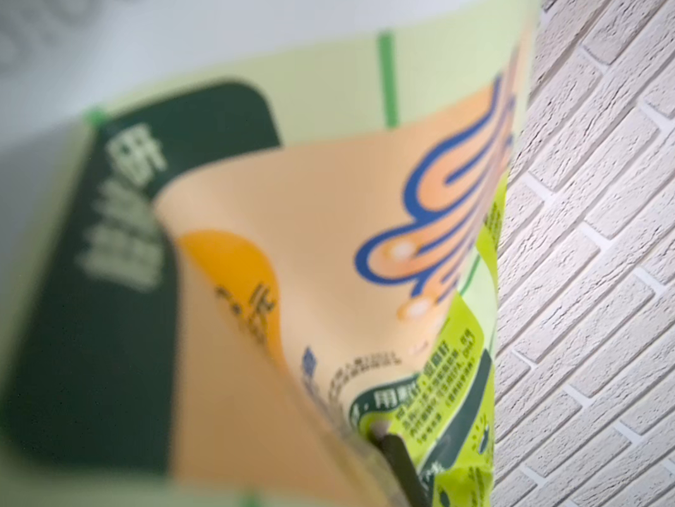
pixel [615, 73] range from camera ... 459 mm
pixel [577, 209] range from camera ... 515 mm
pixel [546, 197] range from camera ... 517 mm
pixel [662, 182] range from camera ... 490 mm
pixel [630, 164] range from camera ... 489 mm
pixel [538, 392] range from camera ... 602 mm
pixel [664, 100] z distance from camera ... 461 mm
